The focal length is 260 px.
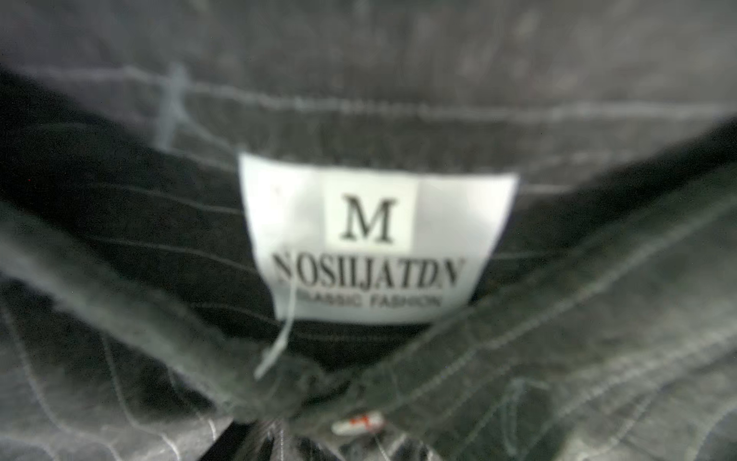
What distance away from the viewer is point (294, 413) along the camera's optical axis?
0.242 ft

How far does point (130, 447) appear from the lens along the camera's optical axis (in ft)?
0.32

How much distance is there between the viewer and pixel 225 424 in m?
0.09

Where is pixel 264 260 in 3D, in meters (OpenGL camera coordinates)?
(-0.026, -0.006, -0.067)

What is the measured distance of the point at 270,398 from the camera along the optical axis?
6.9 cm

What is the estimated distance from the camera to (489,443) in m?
0.06

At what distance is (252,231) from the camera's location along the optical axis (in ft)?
0.21

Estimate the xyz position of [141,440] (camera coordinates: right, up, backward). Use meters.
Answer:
(-0.084, -0.072, -0.097)

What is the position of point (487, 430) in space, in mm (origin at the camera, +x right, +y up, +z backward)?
(33, -49, -69)

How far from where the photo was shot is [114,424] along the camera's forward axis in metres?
0.09

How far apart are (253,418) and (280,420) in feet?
0.04

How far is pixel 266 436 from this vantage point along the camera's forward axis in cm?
7.2

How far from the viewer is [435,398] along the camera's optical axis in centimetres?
6.9

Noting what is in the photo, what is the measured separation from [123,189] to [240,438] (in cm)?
6.2
